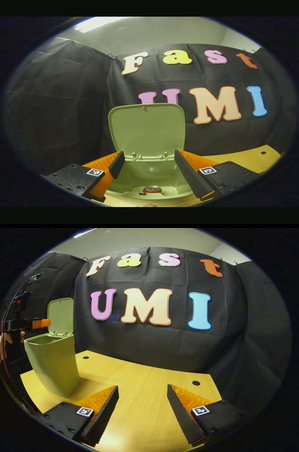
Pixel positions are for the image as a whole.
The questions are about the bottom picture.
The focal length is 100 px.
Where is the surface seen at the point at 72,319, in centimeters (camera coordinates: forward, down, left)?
(35.1, -11.7, 33.1)

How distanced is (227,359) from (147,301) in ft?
2.59

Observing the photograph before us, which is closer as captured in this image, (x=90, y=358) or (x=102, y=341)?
(x=90, y=358)

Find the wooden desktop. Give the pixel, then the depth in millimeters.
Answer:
[144,396], 405 millimeters

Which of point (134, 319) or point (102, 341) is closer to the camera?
point (134, 319)

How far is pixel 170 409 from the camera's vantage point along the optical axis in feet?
1.07

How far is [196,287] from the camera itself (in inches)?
23.29

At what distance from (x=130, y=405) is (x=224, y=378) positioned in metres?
0.82

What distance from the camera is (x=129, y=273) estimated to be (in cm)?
66.3

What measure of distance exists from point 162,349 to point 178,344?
4.68 inches

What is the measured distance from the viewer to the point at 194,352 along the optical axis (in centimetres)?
67.3

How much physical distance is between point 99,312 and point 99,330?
0.583 feet

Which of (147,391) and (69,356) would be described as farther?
(147,391)

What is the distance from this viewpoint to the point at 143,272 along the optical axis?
64.7 centimetres

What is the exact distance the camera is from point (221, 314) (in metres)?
0.58

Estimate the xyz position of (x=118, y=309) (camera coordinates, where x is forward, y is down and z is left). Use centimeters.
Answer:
(73.0, -27.5, 23.0)

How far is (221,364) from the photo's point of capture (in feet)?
2.13

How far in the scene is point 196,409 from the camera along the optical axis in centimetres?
6.3
